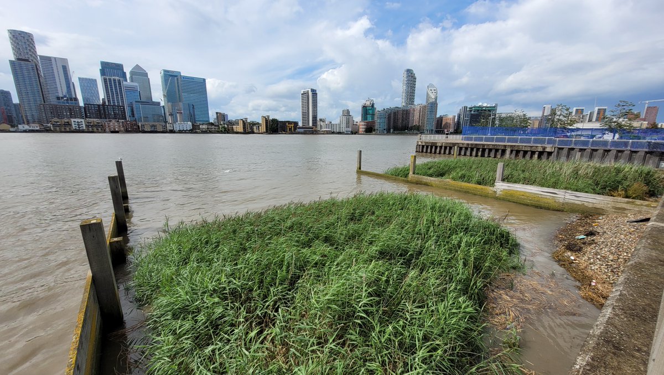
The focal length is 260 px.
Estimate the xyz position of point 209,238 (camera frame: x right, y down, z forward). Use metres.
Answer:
(-2.84, 1.19, 6.07)

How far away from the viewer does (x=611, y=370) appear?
83.7 inches

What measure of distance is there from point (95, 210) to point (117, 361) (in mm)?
10061

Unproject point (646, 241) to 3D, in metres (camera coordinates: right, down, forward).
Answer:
(5.08, 0.87, 4.21)

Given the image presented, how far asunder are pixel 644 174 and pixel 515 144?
53.9ft

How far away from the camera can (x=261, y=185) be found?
1638 centimetres

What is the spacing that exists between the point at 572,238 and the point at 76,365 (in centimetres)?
1021

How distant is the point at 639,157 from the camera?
17.8 metres

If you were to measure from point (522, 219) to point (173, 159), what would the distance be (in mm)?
32610

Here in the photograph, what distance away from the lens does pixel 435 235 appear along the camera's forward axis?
234 inches

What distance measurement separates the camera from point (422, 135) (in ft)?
126

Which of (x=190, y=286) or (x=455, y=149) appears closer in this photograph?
(x=190, y=286)

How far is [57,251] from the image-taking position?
22.8ft

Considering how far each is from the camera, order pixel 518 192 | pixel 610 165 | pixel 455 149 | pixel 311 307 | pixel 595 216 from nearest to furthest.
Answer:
pixel 311 307 < pixel 595 216 < pixel 518 192 < pixel 610 165 < pixel 455 149

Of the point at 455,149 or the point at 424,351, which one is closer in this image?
the point at 424,351

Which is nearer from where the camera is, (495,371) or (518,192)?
(495,371)

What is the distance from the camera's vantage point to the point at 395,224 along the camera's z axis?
6.50 meters

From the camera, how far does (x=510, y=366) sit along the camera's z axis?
10.7 ft

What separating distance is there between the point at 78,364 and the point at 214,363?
131 cm

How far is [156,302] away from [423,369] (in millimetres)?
3833

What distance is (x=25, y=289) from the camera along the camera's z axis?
536 centimetres

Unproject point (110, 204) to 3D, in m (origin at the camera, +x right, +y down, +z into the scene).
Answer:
(-10.02, 0.78, 11.81)

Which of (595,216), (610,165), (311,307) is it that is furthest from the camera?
(610,165)
